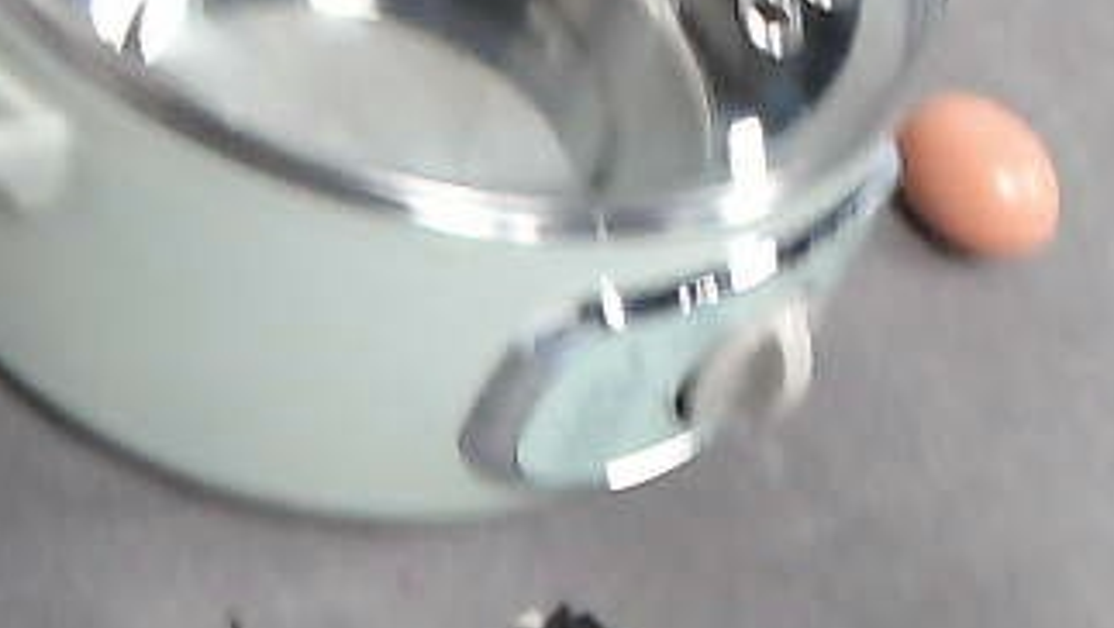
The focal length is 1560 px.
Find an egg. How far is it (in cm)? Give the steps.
Location: (984, 194)
Edges: (977, 98), (977, 257)
Size in pixels = 257 − 98 = 159 px
True size ≈ 5.4 cm
Distance = focal length × true size / size in pixels = 1560 × 5.4 / 159 = 53.0 cm
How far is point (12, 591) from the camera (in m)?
0.36
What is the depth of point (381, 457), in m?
0.34
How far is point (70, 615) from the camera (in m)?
0.36
